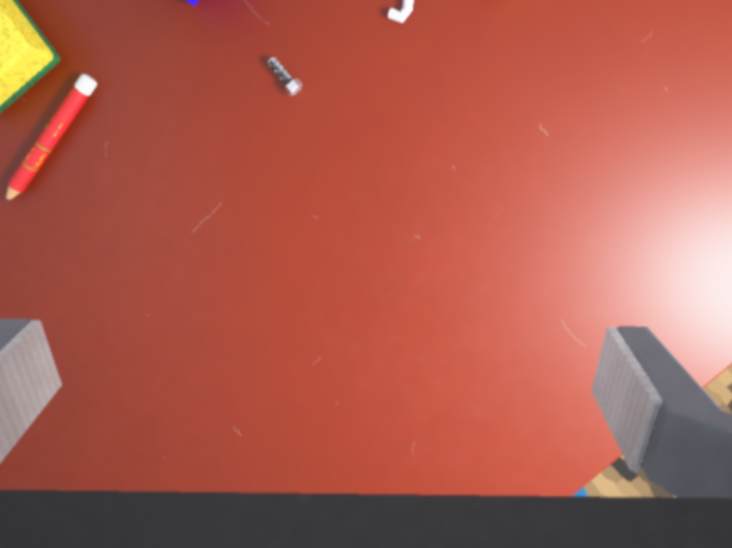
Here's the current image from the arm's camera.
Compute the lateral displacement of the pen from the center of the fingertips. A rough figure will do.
I'd say 203 mm to the left.
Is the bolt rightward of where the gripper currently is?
No.
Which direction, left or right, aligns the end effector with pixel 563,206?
Right!
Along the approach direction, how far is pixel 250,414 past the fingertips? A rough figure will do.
I'd say 216 mm.
